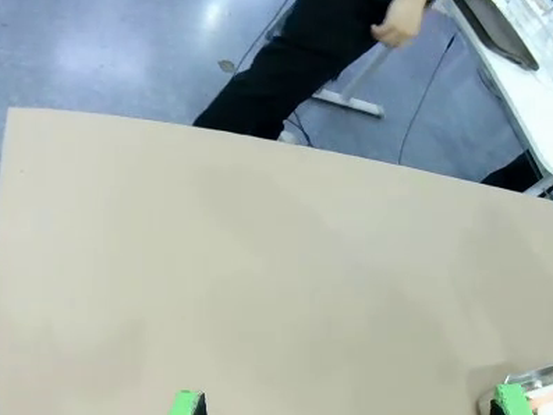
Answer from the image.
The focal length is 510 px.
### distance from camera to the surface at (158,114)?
around 170.2 cm

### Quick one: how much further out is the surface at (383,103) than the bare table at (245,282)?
around 196.4 cm

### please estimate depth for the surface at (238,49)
around 213.8 cm

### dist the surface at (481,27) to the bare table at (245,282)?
around 124.5 cm

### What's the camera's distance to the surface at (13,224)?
around 41.4 cm

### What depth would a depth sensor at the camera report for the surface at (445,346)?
around 58.4 cm

